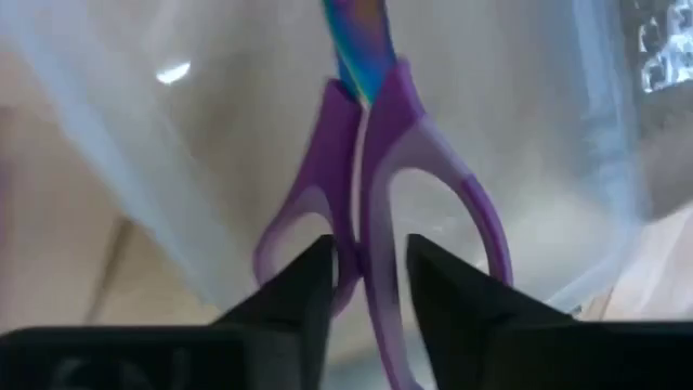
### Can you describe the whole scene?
A pair of scissors with purple handles and shiny, rainbow-tinted blades is over a translucent plastic container. Two dark gripper fingers reach in from the bottom edge, around the lower part of the handles. The image is blurry, with a light brown surface visible at the left and something grey and shiny at the upper right.

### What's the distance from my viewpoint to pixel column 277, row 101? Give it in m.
0.119 m.

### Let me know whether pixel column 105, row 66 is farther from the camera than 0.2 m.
No.

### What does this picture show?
It shows a black gripper at a pair of purple-handled scissors over a clear plastic container.

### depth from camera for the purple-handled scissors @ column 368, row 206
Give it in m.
0.103 m.

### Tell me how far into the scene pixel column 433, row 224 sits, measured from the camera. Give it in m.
0.146 m.

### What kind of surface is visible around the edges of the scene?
A light brown, wood-like surface

